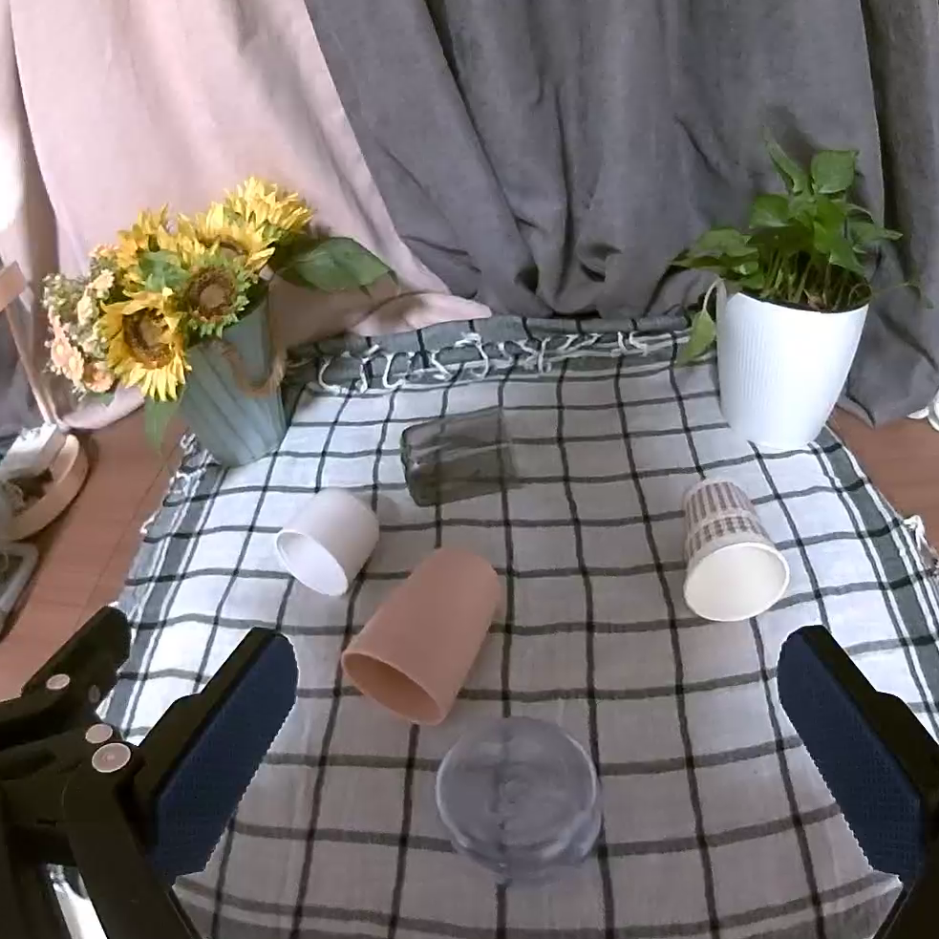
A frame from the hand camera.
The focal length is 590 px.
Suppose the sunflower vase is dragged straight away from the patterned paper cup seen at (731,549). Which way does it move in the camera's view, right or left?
left
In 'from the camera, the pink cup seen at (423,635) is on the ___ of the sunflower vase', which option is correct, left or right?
right
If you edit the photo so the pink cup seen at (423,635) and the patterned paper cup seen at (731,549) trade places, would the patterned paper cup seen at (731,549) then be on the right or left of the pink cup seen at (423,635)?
left
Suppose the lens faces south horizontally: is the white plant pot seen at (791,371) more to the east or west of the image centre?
west
